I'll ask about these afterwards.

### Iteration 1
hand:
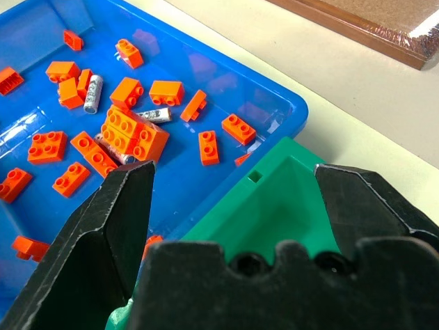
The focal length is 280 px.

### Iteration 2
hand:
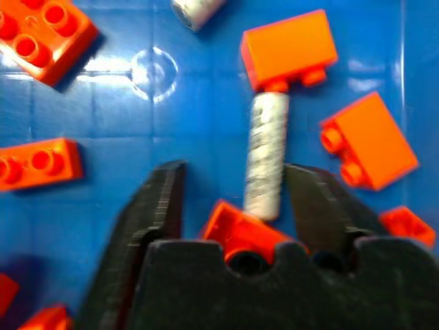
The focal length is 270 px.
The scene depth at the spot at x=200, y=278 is 52 mm.
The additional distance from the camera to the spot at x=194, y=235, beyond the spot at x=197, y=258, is 52 mm.
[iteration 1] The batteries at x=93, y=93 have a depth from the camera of 291 mm.
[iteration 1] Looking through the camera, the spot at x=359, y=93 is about 266 mm away.
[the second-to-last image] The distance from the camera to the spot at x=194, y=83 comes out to 275 mm.
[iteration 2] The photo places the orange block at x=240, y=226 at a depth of 98 mm.
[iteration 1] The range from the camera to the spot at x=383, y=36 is 287 mm.
